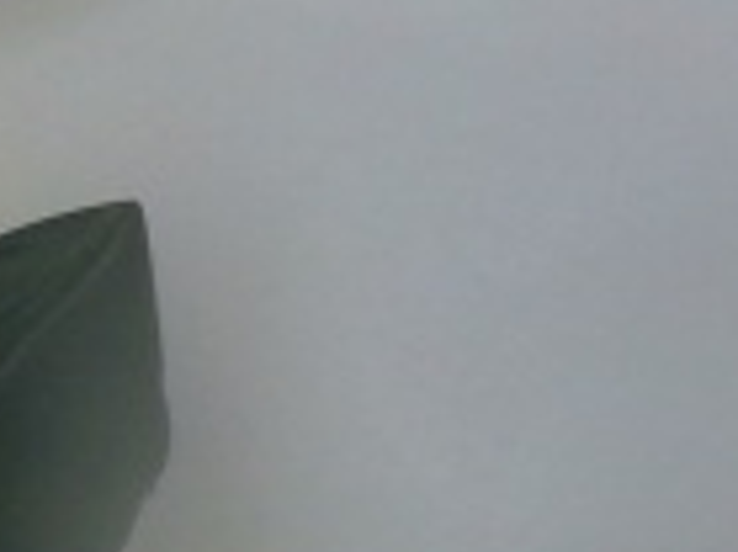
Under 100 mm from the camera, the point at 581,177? no
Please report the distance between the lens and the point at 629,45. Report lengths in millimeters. The point at 629,45 lies at roughly 360 mm from the camera.
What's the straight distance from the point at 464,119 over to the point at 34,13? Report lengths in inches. The distance of the point at 464,119 from the point at 34,13 is about 7.2 in.
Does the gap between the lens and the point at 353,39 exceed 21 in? no
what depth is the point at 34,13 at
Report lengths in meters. In this image, the depth of the point at 34,13 is roughly 0.436 m.
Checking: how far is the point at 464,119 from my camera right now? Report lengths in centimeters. Measured from the camera, the point at 464,119 is 33.4 cm away.
